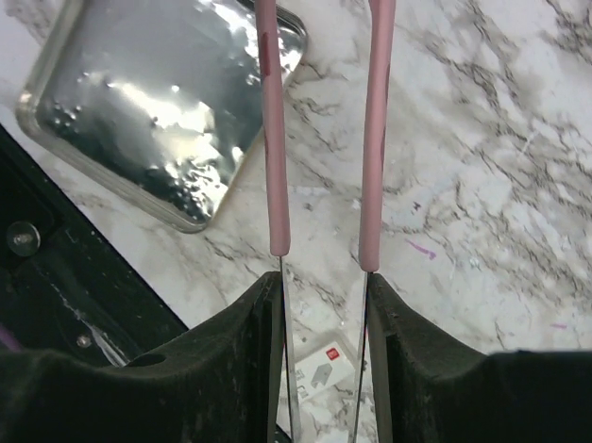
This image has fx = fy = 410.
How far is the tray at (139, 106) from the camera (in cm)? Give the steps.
Real size ~ 18.5 cm
Edge pixels: (52, 30), (255, 137)
Apparent size = sqrt((255 - 52)**2 + (137 - 30)**2) = 229 px
Distance = focal length * real size / apparent size = 410 * 18.5 / 229 = 33.1 cm
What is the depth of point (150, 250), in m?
0.339
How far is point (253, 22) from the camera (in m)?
0.304
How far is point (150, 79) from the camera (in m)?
0.319
